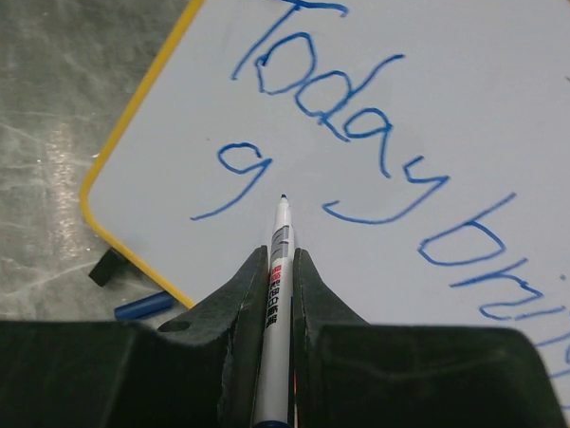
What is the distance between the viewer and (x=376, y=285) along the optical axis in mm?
228

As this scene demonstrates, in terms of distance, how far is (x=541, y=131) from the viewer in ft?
0.609

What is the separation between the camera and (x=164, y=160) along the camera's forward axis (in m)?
0.231

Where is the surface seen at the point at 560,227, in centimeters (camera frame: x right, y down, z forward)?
(15.0, 0.7, 19.8)

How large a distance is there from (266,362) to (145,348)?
0.217 feet

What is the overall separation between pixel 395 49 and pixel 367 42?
1.5cm

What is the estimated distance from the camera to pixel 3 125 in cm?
27.7

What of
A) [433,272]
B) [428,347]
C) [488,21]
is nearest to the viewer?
[428,347]

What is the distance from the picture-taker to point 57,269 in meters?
0.267

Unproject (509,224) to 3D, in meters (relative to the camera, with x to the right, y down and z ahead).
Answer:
(0.125, 0.006, 0.203)

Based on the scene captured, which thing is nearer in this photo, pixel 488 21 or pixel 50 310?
pixel 488 21

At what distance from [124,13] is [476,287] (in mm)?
344

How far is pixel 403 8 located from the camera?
0.181 meters

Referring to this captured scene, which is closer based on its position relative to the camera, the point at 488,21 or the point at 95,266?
the point at 488,21

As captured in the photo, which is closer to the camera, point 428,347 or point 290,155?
point 428,347

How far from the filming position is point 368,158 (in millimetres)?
206

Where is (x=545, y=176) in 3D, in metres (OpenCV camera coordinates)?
(0.138, -0.020, 0.192)

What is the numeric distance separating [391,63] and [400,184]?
0.064m

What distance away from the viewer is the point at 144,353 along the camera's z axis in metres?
0.039

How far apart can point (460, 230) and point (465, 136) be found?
2.07 inches

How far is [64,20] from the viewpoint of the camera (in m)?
0.304

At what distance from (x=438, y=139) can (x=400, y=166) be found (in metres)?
0.024

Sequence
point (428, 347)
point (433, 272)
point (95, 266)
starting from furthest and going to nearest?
point (95, 266)
point (433, 272)
point (428, 347)
